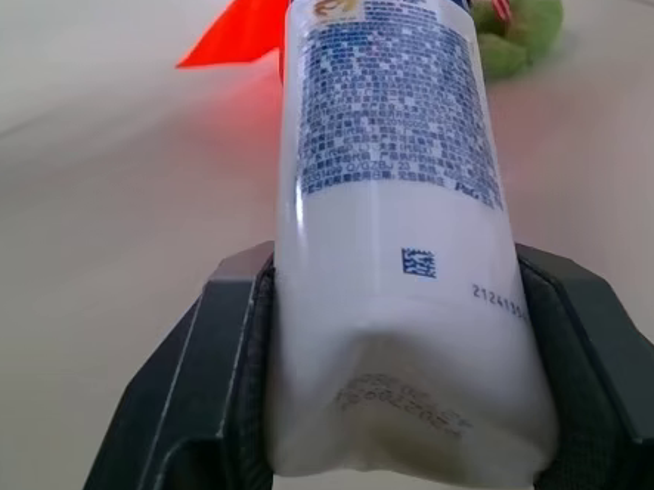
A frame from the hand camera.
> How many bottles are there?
One
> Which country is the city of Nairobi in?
Nairobi is in Kenya.
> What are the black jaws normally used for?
Gripping and holding objects
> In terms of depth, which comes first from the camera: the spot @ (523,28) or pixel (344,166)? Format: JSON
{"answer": "pixel (344,166)"}
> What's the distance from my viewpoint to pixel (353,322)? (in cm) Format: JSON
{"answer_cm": 6.6}
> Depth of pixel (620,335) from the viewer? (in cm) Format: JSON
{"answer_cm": 6.4}
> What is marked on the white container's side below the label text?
A small dark blue square code and some digits
